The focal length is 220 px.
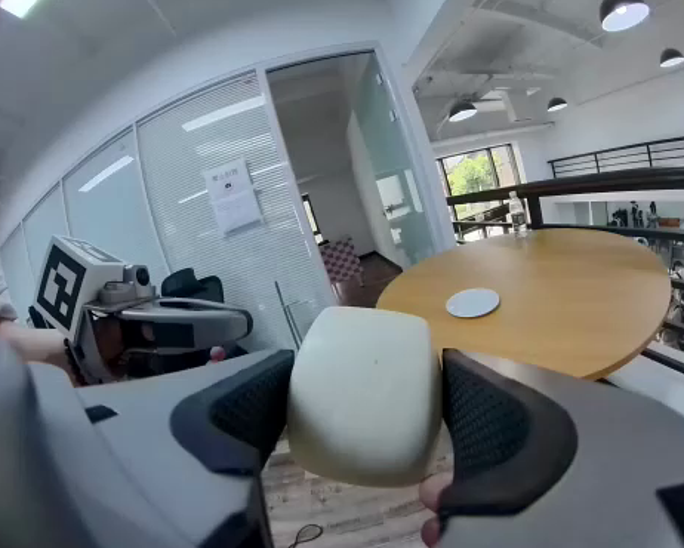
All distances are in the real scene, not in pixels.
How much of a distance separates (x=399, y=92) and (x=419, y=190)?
79.7cm

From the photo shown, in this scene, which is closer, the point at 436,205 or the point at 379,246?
the point at 436,205

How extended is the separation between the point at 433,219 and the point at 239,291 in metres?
1.535

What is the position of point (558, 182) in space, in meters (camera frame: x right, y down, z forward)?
(0.985, -0.387, 0.683)

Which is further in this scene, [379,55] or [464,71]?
[464,71]

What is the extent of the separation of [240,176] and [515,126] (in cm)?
688.6

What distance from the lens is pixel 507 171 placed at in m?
5.254

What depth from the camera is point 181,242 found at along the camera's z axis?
1.462 m

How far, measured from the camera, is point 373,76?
1431 mm

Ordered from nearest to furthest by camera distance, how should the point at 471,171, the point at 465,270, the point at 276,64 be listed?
1. the point at 465,270
2. the point at 276,64
3. the point at 471,171

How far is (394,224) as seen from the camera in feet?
7.746

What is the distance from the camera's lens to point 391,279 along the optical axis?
3270 millimetres

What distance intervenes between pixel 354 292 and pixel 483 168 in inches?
214.13

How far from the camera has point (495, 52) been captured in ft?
8.010

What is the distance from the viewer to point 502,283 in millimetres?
603

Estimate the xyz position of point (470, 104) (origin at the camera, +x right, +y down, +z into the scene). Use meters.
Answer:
(2.125, -2.837, 2.727)

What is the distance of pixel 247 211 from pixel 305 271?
0.586m

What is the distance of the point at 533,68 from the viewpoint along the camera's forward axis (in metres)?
2.766

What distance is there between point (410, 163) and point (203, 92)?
1.693 m

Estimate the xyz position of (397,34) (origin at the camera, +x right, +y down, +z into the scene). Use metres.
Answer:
(0.383, -1.870, 1.129)

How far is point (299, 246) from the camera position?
156.5 centimetres

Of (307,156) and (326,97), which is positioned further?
(307,156)

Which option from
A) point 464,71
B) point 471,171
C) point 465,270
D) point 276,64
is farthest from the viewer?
point 471,171
